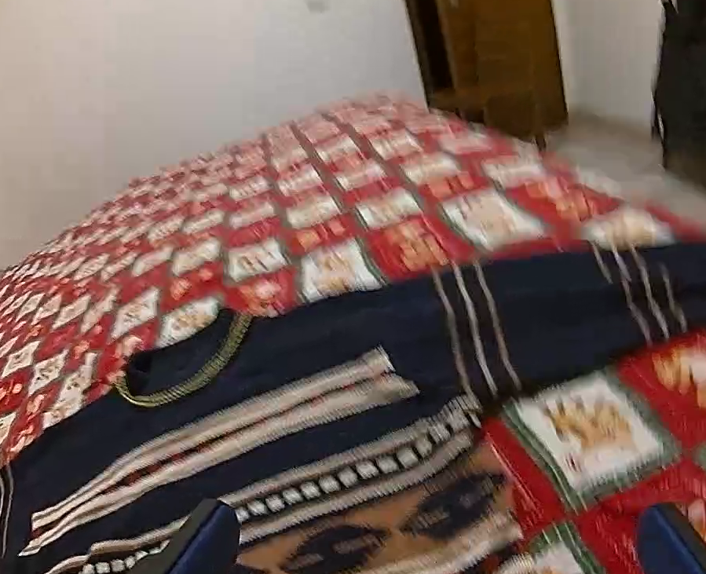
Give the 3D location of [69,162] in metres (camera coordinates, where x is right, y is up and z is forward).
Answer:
(-1.375, 0.639, 1.989)

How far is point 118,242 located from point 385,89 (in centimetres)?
181.6

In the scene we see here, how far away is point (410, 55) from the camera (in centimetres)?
237.9

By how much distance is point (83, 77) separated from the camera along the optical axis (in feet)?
6.163

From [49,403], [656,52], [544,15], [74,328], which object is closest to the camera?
[49,403]

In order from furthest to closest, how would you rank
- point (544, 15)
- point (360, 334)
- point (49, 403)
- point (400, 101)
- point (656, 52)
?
point (544, 15)
point (656, 52)
point (400, 101)
point (49, 403)
point (360, 334)

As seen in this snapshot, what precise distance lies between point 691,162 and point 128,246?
6.927 ft

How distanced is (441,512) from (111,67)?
2386 mm

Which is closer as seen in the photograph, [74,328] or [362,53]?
[74,328]

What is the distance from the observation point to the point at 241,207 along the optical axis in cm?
84.8

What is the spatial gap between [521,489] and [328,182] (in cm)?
63.8

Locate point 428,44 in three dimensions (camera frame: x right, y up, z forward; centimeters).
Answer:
(34.4, 131.3, 234.1)

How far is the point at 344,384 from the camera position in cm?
35.4

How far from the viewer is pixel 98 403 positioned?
1.465 ft

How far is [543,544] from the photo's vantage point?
0.215m

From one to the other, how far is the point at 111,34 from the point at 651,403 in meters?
2.463

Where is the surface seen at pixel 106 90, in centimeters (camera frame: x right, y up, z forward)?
(-118.9, 95.9, 194.8)

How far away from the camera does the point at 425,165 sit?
0.733 m

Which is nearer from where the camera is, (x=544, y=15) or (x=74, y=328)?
(x=74, y=328)

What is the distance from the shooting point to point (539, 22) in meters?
2.263

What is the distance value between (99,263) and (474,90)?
1.959 meters

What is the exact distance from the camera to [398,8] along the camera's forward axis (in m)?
2.253

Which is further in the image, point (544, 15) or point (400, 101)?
point (544, 15)
